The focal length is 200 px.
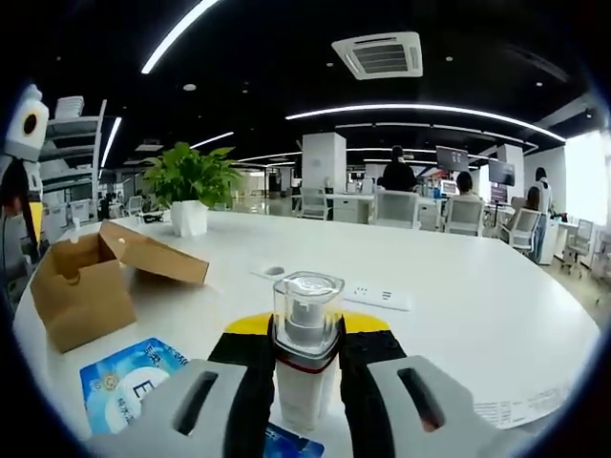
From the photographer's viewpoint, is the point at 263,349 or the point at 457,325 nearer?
the point at 263,349

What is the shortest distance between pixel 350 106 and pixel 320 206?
2.088 meters

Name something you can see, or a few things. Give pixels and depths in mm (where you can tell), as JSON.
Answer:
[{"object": "white power strip", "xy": [368, 296], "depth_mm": 293}, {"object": "white pump bottle", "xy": [305, 353], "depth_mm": 77}, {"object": "wipes pack", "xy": [124, 384]}, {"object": "potted plant", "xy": [191, 187], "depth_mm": 581}]

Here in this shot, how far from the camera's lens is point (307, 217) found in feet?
11.184

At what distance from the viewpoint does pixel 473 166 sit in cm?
443.6

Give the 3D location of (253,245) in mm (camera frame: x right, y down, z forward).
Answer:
(-152, 57, 557)

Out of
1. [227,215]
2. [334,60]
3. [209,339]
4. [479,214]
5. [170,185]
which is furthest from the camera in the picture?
[334,60]

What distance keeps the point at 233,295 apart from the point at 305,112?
4.356 meters

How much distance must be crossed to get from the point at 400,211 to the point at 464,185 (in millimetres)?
789

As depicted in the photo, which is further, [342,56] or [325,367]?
[342,56]

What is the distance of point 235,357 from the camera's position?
62 mm

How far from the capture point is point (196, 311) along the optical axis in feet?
0.766

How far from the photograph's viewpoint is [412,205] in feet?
5.612

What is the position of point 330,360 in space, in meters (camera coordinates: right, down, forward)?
(0.011, 0.064, 0.080)

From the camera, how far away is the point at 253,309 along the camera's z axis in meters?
0.257

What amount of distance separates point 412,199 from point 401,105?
2450 mm

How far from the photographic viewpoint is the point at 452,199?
67.08 inches

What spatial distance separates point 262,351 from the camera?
0.068 m
